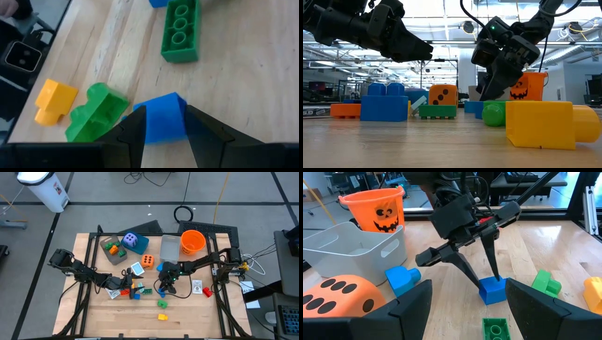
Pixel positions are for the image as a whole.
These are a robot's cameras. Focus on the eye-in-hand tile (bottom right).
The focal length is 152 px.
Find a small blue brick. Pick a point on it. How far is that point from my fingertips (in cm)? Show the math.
Where the fingertips would meet: at (467, 283), depth ≈ 11.0 cm
Small blue brick: at (494, 290), depth ≈ 23.3 cm
Forward = object depth - fingertip depth = 23.3 - 11.0 = 12.3 cm
Right of the fingertips ≈ 5.3 cm
Down from the fingertips ≈ 3.2 cm
Distance = √(forward² + right² + down²) = √(12.3² + 5.3² + 3.2²) = 13.8 cm
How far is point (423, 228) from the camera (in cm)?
53.8
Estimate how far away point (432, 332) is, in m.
0.215
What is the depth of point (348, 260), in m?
0.259
